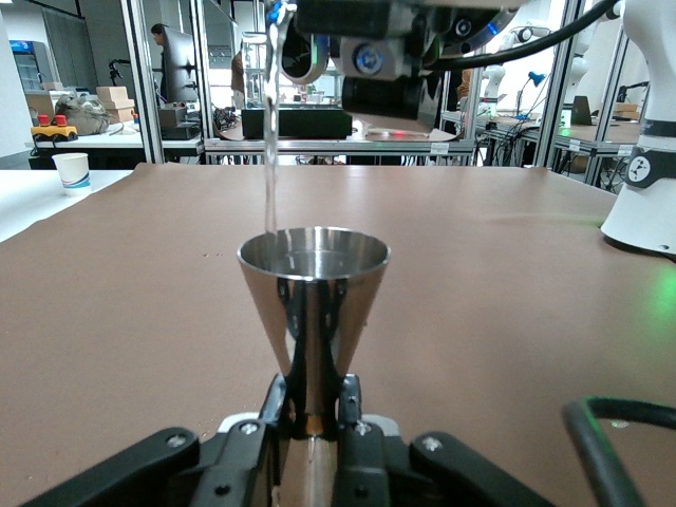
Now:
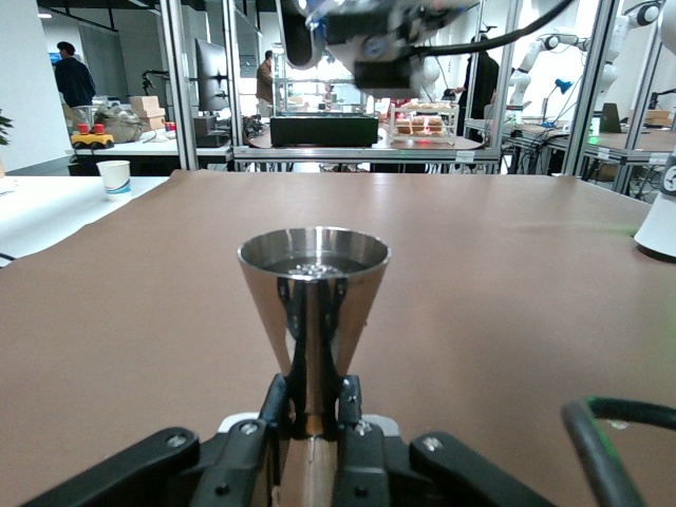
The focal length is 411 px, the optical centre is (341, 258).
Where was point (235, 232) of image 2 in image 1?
[204, 227]
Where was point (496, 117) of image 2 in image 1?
[470, 109]
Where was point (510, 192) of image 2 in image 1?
[483, 184]
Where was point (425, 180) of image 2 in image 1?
[398, 172]
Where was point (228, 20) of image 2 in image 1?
[195, 8]
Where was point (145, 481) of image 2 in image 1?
on the gripper
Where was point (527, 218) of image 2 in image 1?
[498, 209]
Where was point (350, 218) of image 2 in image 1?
[322, 210]
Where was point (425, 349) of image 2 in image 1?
[389, 346]
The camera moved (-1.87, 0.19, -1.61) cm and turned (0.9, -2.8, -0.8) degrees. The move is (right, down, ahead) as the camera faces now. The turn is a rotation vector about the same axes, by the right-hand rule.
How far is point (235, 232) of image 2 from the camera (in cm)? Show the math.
In image 1: (204, 227)
Lens distortion: small
With the camera's turn undone = (204, 227) rotated by (-0.9, 2.8, 0.8) degrees = (227, 232)
Parallax in x = 227 − 235 = -8 px, too small to triangulate
Depth ≈ 71.8 cm
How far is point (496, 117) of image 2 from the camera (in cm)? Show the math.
In image 1: (470, 109)
Lens distortion: small
With the camera's turn undone = (470, 109) rotated by (-0.9, 2.8, 0.8) degrees = (494, 116)
Parallax in x = 494 − 496 = -2 px, too small to triangulate
Depth ≈ 181.7 cm
